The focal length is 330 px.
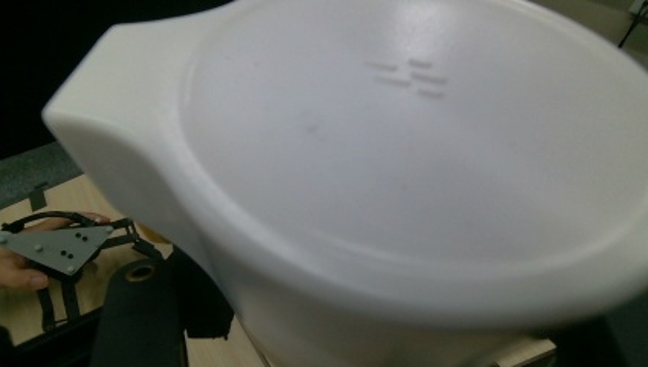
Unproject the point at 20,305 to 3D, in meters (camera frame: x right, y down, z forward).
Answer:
(-0.370, 0.149, 0.404)

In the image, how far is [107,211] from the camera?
1.625 ft

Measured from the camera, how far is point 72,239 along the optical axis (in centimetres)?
35.9

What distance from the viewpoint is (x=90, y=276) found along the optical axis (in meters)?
0.432

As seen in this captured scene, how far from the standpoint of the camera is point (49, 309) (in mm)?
396

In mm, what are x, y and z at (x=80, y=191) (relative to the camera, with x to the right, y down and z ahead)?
(-379, 14, 513)

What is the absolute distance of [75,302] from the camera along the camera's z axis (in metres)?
0.404

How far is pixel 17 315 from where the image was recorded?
39.6 cm

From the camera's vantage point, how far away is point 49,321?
0.389 metres

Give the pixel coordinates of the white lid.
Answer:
[398, 153]

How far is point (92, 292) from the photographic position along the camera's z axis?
1.369ft
